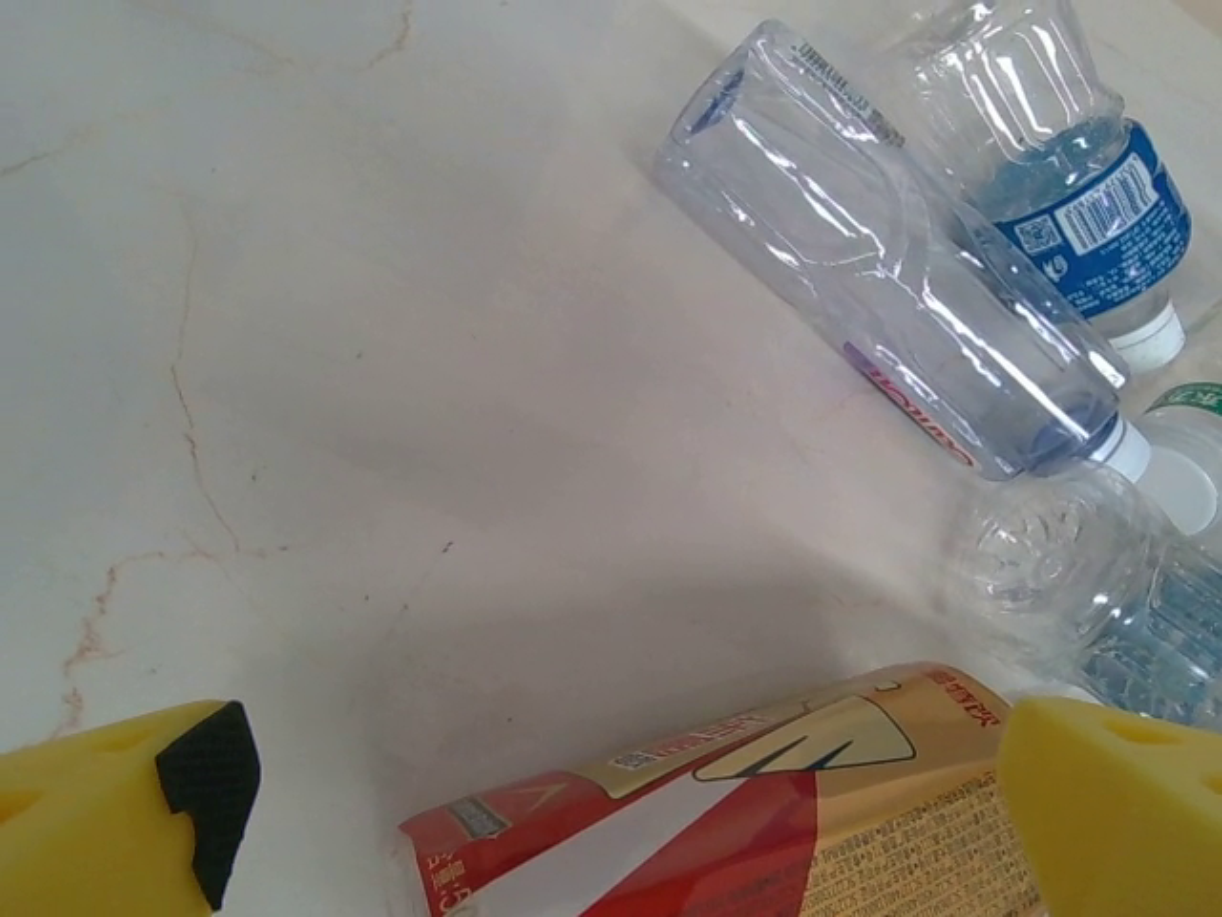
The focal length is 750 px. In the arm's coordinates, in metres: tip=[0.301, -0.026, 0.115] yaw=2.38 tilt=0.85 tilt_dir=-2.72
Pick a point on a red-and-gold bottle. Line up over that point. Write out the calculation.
Red-and-gold bottle: pixel (726, 812)
Going straight down, the gripper lands at: (465, 722)
Offset right in the image ~ 0.037 m
Offset up in the image ~ -0.016 m
Image right, in the arm's axes = (cos(yaw), sin(yaw)) = (cos(2.38), sin(2.38)) = (-0.724, 0.690)
Image up, in the arm's axes = (-sin(yaw), cos(yaw)) = (-0.690, -0.724)
Move = offset right * image right + offset up * image up = 0.037 * (-0.724, 0.690) + (-0.016) * (-0.690, -0.724) = (-0.016, 0.037) m
New position = tip + move = (0.301, -0.026) + (-0.016, 0.037) = (0.285, 0.011) m
Length of the move = sqrt((-0.016)**2 + 0.037**2) = 0.040 m
Already lined up (within 0.02 m)? 0.040 >= 0.02, so no
